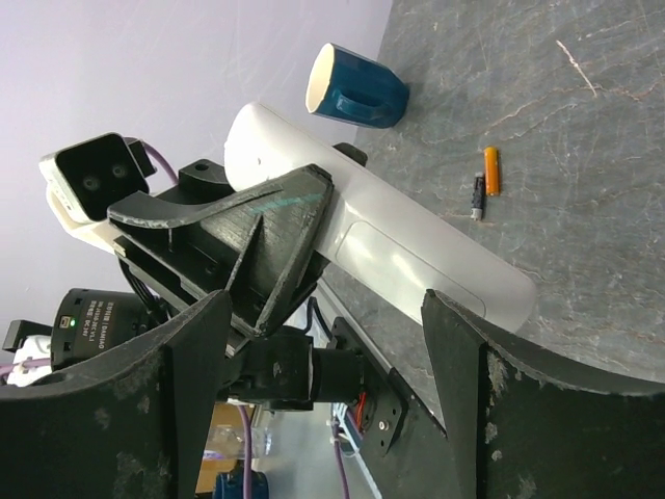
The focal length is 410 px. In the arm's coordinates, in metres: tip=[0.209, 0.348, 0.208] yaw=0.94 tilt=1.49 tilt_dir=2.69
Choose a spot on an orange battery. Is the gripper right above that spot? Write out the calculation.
Orange battery: at (493, 182)
Going straight down, the gripper lands at: (646, 349)
Offset right in the image ~ -0.064 m
Offset up in the image ~ 0.157 m
Image right, in the arm's axes = (cos(yaw), sin(yaw)) = (cos(0.94), sin(0.94)) = (0.590, 0.808)
Image up, in the arm's axes = (-sin(yaw), cos(yaw)) = (-0.808, 0.590)
Move = offset right * image right + offset up * image up = -0.064 * (0.590, 0.808) + 0.157 * (-0.808, 0.590) = (-0.165, 0.041) m
Target = tip + move = (0.209, 0.348) + (-0.165, 0.041) = (0.044, 0.389) m
Length of the move = sqrt((-0.165)**2 + 0.041**2) = 0.170 m
Lined up (within 0.02 m)? 0.170 >= 0.02, so no
